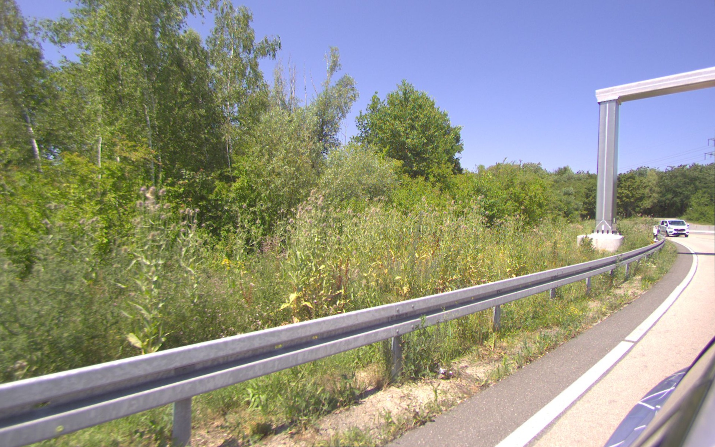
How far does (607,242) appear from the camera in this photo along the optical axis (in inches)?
645

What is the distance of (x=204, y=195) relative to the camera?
35.5 ft

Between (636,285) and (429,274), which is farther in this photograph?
(636,285)

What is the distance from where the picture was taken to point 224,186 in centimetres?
1060

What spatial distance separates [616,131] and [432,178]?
896 centimetres

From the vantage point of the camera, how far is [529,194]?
23.1m

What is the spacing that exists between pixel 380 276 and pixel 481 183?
14.8 metres

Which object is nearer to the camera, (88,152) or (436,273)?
(436,273)

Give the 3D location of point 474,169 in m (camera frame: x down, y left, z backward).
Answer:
(-3.09, -7.92, -23.98)

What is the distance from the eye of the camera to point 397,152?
2227 centimetres

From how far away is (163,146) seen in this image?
1224 centimetres

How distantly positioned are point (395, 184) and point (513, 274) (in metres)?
8.47

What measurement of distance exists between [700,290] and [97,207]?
575 inches

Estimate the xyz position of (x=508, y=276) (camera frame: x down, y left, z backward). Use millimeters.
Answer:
(1246, -3532, -8410)

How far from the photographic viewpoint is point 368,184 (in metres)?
15.8

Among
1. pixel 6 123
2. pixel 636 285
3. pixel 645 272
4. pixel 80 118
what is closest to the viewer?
pixel 636 285

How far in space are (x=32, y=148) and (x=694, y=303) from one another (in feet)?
54.1

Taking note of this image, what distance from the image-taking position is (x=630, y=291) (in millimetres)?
7674

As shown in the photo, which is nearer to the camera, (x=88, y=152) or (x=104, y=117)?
(x=104, y=117)

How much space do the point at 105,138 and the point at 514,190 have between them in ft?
70.7

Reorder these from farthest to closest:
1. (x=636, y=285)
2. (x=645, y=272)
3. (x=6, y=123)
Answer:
(x=645, y=272), (x=6, y=123), (x=636, y=285)

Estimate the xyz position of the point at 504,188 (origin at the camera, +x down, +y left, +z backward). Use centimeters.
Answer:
(-183, -938, -2282)

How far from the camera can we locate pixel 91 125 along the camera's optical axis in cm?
1015
